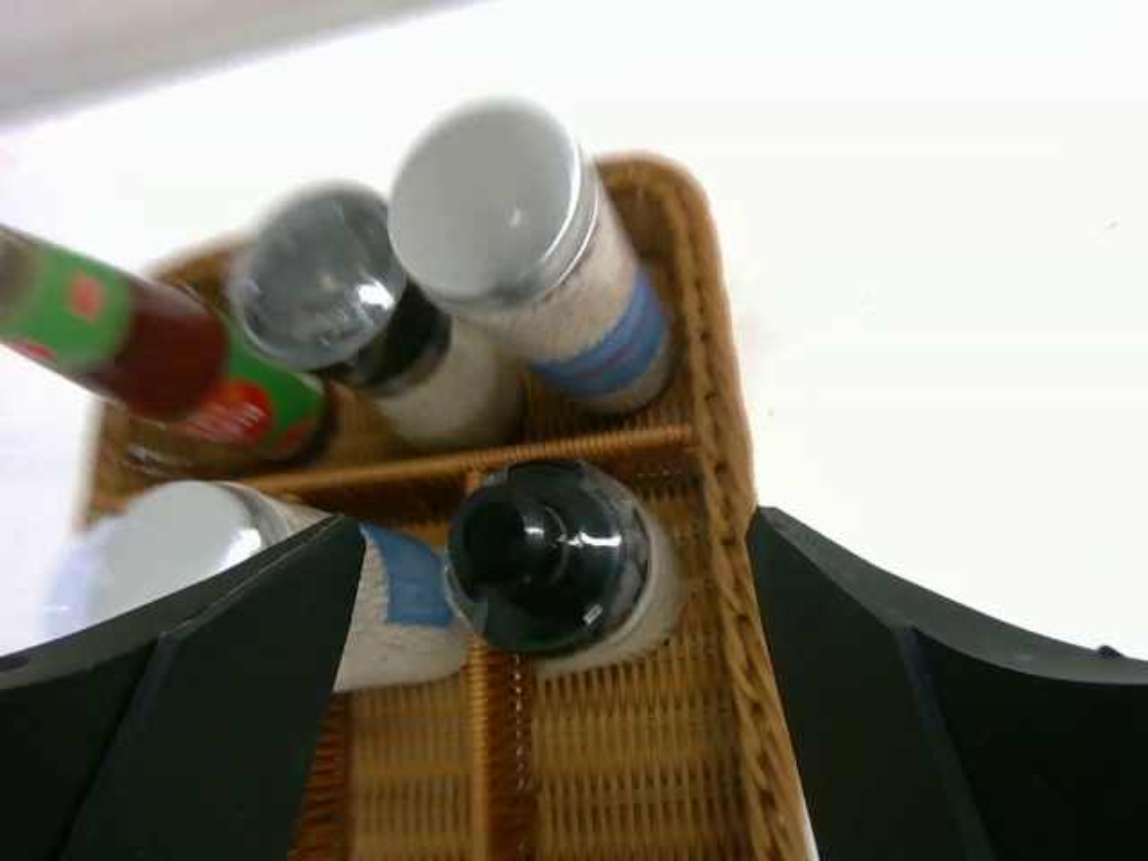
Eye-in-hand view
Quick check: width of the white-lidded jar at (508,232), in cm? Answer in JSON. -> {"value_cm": 5.3}
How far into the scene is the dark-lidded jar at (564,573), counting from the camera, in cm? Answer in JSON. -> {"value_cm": 18.7}
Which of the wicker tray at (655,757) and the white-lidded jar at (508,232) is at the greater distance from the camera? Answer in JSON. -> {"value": "wicker tray"}
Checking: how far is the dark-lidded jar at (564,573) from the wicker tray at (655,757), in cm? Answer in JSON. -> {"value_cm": 13.2}
